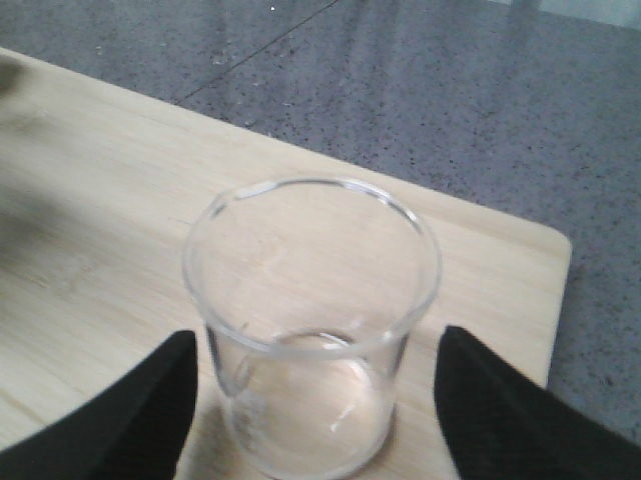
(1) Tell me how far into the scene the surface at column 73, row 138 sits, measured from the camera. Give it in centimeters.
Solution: 22.7 centimeters.
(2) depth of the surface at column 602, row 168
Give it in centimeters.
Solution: 26.3 centimeters.
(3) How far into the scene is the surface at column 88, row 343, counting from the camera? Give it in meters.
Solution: 0.147 meters.
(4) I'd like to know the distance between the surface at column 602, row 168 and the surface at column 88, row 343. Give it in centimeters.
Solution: 25.6 centimeters.
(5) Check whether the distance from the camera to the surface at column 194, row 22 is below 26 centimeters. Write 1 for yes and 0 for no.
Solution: 0
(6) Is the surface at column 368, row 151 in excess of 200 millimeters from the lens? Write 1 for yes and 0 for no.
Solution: 1
